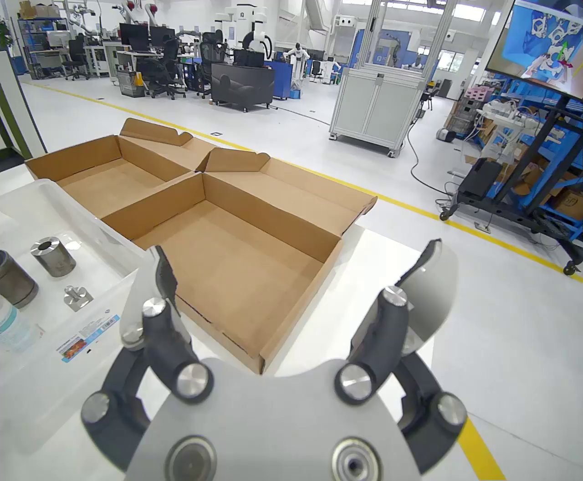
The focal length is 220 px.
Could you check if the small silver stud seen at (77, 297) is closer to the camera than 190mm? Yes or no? no
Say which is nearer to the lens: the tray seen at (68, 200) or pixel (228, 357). pixel (228, 357)
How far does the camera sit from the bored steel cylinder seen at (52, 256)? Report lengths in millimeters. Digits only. 303
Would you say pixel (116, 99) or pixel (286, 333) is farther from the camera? pixel (116, 99)
